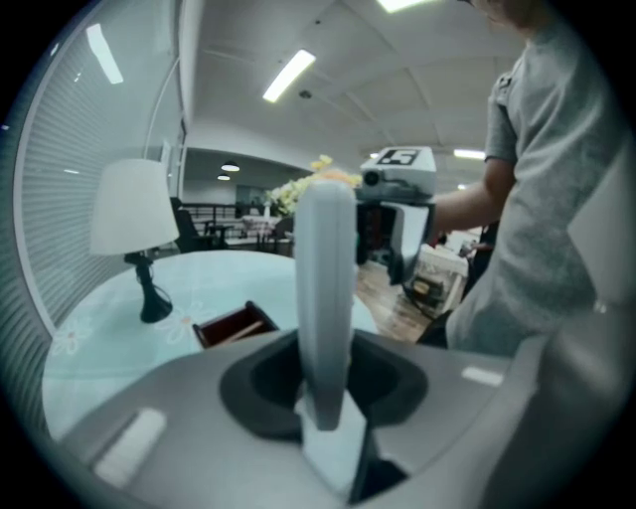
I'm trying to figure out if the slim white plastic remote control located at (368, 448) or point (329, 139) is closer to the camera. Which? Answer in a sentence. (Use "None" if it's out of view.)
None

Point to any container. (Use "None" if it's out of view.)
(216, 331)

